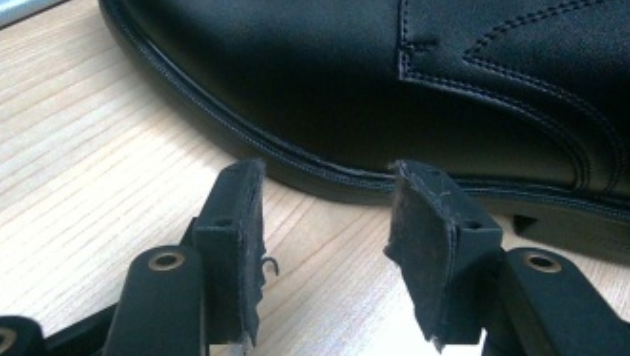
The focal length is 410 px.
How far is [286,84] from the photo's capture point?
0.476 feet

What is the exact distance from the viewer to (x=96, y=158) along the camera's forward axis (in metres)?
0.157

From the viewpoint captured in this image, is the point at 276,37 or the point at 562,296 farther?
the point at 276,37

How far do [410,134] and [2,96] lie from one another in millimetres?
163

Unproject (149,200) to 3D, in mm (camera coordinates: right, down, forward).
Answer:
(-63, 9, 153)

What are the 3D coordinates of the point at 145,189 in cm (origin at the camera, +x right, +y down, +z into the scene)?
(-6.5, 0.4, 15.5)

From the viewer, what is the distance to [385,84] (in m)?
0.138

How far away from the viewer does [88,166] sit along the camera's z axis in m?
0.154

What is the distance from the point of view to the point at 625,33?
5.01 inches

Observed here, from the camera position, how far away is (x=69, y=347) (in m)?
0.059

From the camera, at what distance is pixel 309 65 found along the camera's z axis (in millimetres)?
141

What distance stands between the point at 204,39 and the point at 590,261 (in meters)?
0.180

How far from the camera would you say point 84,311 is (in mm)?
129

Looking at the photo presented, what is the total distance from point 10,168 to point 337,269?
12.8 cm

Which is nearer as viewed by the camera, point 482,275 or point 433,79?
point 482,275

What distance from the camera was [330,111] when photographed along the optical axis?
146mm

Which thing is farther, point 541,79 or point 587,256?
point 587,256

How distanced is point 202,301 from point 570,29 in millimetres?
132

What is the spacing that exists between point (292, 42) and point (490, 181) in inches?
3.40

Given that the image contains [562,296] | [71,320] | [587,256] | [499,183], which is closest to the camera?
[562,296]

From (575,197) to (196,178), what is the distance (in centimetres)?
14.1

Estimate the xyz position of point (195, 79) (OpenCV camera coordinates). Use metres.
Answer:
(-0.046, -0.038, 0.156)

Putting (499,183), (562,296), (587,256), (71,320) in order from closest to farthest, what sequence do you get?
(562,296) < (71,320) < (499,183) < (587,256)
